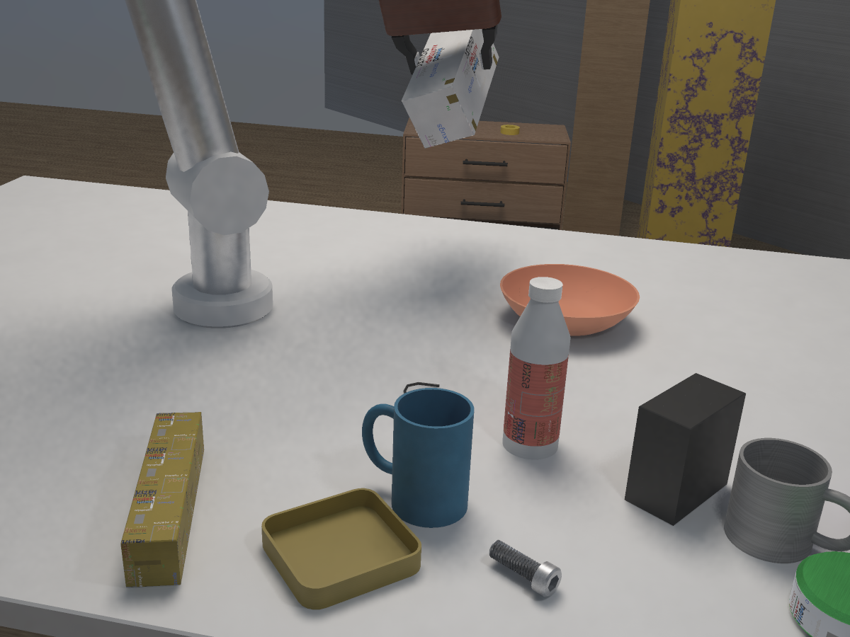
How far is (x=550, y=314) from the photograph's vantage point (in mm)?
833

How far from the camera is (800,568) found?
2.292ft

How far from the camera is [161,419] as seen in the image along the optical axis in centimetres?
84.3

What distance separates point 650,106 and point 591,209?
89.5 cm

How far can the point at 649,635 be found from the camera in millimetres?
675

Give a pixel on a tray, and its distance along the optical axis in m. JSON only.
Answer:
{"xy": [340, 547], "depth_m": 0.749}

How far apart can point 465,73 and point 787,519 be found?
67.5cm

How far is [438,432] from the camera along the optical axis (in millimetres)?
742

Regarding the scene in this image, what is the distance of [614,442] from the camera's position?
3.006 feet

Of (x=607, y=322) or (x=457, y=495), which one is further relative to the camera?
(x=607, y=322)

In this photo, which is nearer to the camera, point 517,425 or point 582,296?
point 517,425

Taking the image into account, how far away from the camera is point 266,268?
130.5 cm

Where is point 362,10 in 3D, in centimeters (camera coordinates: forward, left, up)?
(562.8, 38.5, 189.3)

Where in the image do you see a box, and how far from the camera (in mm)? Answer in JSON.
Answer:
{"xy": [163, 502], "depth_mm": 729}

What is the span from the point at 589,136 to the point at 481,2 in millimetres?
2520

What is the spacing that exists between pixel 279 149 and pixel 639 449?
14.977ft

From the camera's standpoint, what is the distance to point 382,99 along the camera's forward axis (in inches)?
224.41

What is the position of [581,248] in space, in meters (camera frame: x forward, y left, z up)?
(1.432, -0.244, 0.110)
